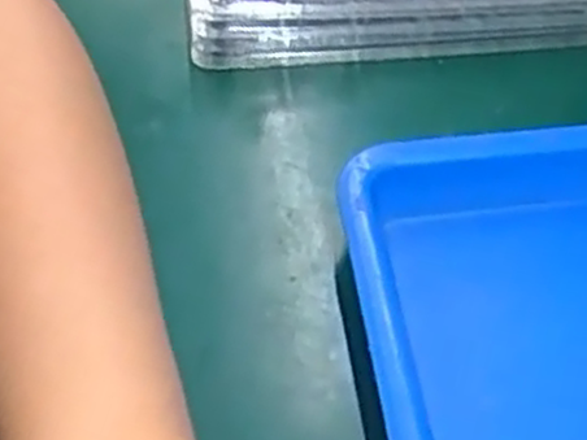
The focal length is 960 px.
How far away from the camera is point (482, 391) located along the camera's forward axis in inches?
11.62

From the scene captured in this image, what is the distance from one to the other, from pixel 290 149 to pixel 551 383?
140 mm

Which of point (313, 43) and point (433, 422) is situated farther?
point (313, 43)

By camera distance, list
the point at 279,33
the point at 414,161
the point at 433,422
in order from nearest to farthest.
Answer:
1. the point at 433,422
2. the point at 414,161
3. the point at 279,33

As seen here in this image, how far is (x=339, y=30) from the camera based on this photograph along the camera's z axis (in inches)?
14.91

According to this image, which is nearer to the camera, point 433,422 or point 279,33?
point 433,422

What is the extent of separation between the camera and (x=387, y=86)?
0.38 m

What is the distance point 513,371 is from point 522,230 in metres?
0.05

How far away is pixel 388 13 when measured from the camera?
1.237ft

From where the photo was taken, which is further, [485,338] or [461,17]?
[461,17]

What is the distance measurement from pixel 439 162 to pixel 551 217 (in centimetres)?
4.6

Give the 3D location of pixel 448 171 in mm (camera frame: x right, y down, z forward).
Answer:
(53, -16, 321)

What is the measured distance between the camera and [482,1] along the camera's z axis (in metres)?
0.38

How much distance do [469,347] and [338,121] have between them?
0.12 metres

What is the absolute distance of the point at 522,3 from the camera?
1.253 feet

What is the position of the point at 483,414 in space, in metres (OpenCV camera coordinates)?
(0.058, 0.059, 0.292)

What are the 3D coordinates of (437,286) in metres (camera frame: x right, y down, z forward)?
(0.047, 0.022, 0.310)

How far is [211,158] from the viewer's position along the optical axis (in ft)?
1.25

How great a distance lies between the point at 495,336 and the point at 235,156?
0.13 metres

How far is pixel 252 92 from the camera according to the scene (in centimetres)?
38.5

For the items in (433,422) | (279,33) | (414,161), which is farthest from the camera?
(279,33)

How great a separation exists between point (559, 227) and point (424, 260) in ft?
0.17

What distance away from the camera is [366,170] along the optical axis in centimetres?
31.0
